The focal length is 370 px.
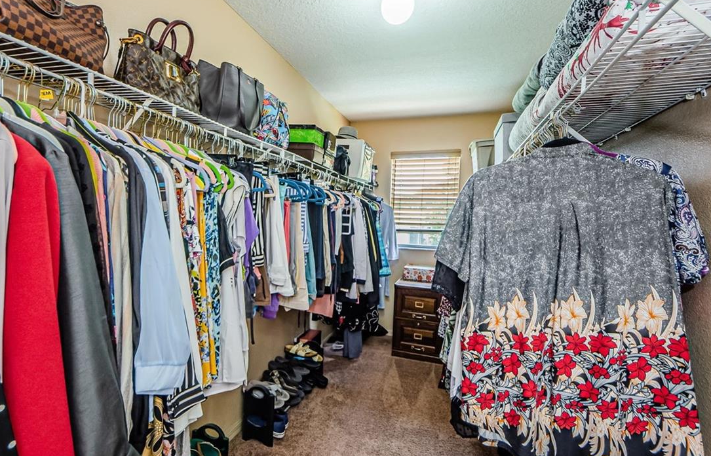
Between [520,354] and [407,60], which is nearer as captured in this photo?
[520,354]

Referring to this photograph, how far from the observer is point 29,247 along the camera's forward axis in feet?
1.76

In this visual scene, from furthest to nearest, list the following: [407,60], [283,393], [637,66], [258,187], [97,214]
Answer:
[407,60], [283,393], [258,187], [637,66], [97,214]

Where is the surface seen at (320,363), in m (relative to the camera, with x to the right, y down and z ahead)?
(-0.30, 1.05, 2.88)

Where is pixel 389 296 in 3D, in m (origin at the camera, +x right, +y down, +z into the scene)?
(0.33, 0.78, 4.35)

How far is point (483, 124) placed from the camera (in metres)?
4.15

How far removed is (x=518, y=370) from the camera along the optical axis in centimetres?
119

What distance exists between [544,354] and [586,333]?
0.12m

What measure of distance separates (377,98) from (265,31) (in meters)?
1.51

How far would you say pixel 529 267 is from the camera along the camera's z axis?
3.96ft

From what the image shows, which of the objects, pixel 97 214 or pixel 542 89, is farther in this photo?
pixel 542 89

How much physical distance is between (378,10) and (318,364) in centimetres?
243

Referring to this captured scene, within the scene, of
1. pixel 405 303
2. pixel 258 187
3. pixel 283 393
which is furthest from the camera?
pixel 405 303

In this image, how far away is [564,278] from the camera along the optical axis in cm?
119

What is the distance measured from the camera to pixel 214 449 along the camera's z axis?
5.53ft

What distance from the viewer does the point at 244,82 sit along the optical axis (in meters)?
1.65

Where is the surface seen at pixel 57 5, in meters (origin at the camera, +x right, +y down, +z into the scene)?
(-0.83, -0.62, 0.91)

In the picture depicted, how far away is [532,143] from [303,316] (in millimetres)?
2154

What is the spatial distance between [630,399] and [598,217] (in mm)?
492

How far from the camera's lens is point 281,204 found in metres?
1.71

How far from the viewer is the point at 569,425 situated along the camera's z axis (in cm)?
114

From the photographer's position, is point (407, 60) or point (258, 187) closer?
point (258, 187)

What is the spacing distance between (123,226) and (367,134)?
3835mm
